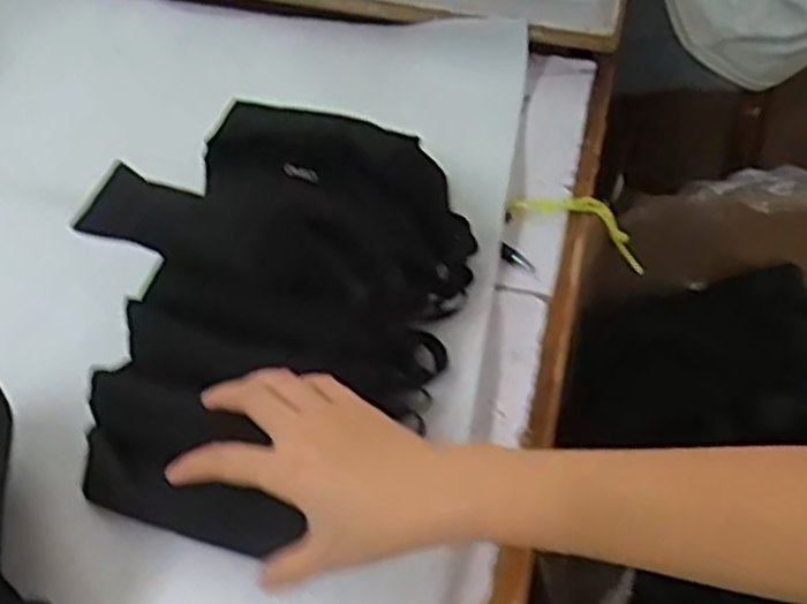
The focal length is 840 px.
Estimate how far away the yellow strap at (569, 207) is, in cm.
76.3
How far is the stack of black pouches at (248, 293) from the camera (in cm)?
57.6
